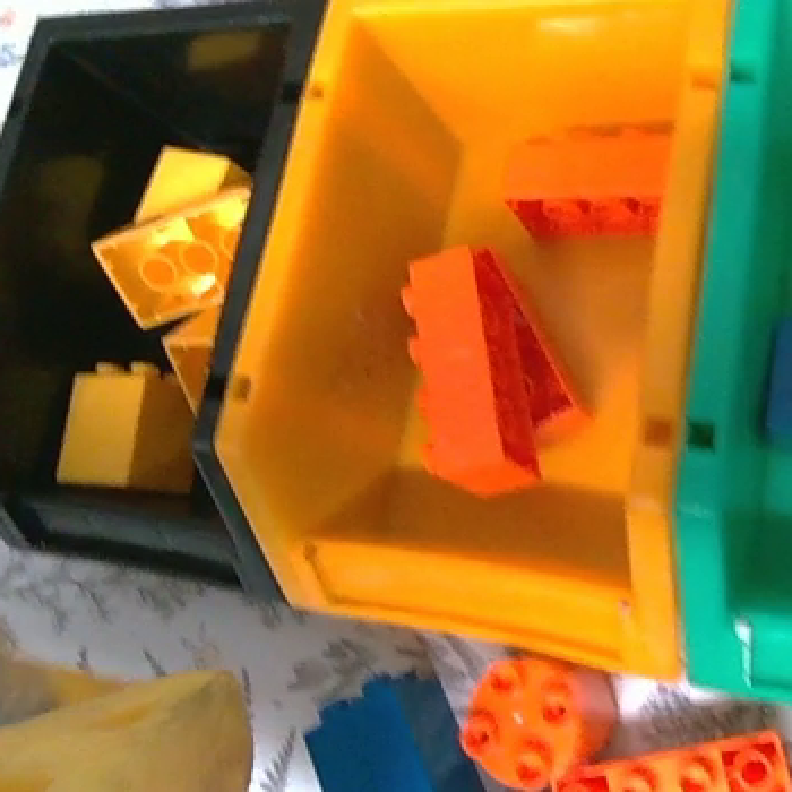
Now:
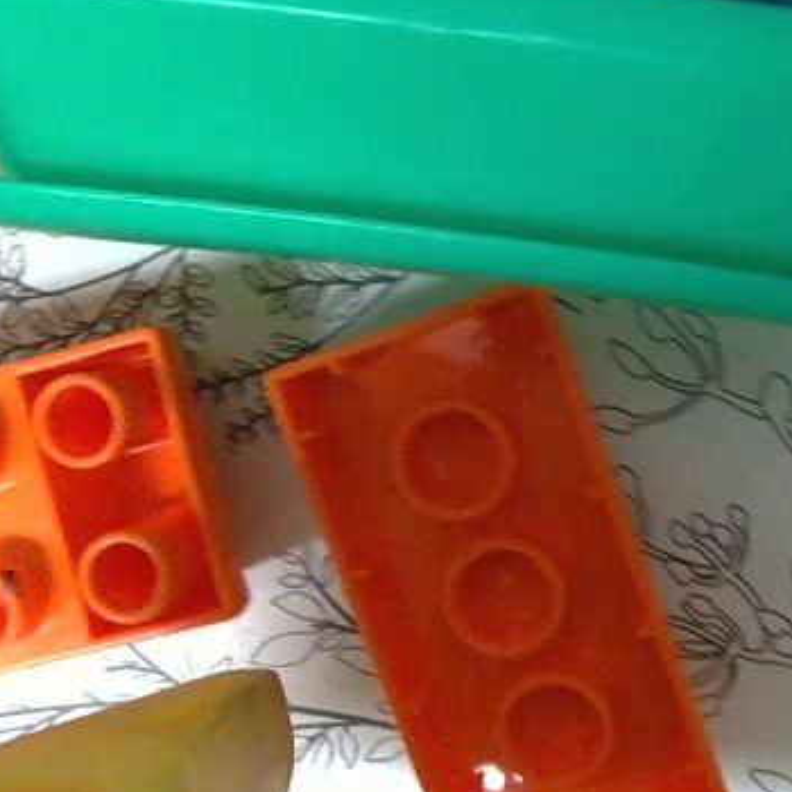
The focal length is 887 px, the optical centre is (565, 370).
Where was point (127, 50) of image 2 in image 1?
out of view
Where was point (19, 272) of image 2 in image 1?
[688, 697]
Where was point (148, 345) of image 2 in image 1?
[772, 741]
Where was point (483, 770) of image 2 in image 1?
out of view
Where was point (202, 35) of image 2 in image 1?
out of view
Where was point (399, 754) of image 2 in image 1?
out of view
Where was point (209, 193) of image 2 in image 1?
out of view
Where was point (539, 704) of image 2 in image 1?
out of view
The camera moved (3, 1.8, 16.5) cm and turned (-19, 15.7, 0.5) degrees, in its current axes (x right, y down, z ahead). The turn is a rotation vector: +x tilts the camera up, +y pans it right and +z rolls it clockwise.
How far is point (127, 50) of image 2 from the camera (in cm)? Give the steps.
Match in image 1: out of view, so can't triangulate
Depth by eye ~ 6.2 cm
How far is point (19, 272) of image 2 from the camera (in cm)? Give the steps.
Match in image 1: (688, 697)
Lens distortion: small
Corrected for the turn = (688, 697) rotated by (19, -15.7, -0.5) degrees = (443, 388)
Disparity in x = 443 - 19 = 424 px
Pixels from centre = 443 - 565 = -122 px
Depth = (focal length * move right - pixels from centre * move ahead) / disparity = (887 * 3 - (-122) * 16.5) / 424 = (2661 - (-2013)) / 424 = 4674 / 424 = 11.0 cm
